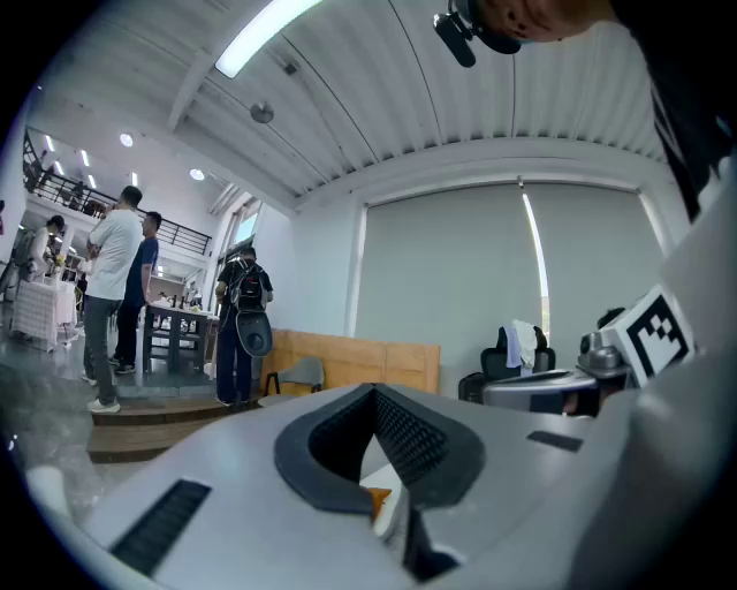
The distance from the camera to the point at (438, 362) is 1.1 metres.
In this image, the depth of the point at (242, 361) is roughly 1.5 metres.
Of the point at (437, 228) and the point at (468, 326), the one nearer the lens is the point at (468, 326).
